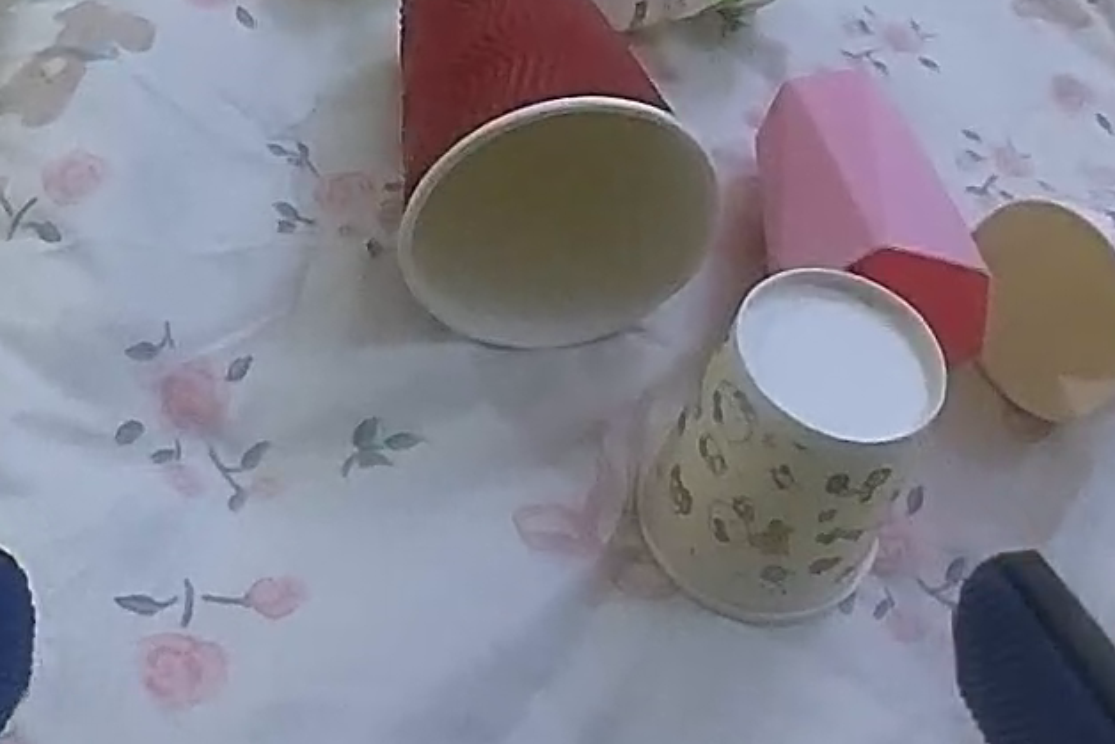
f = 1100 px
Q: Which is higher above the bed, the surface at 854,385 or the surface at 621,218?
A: The surface at 854,385.
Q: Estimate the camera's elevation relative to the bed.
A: 25.7 cm.
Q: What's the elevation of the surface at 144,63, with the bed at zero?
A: 1.8 cm.
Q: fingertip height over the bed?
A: 13.6 cm.
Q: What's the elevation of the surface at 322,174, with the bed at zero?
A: 0.0 cm.
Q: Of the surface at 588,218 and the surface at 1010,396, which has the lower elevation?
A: The surface at 1010,396.
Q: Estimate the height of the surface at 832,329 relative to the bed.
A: 6.2 cm.
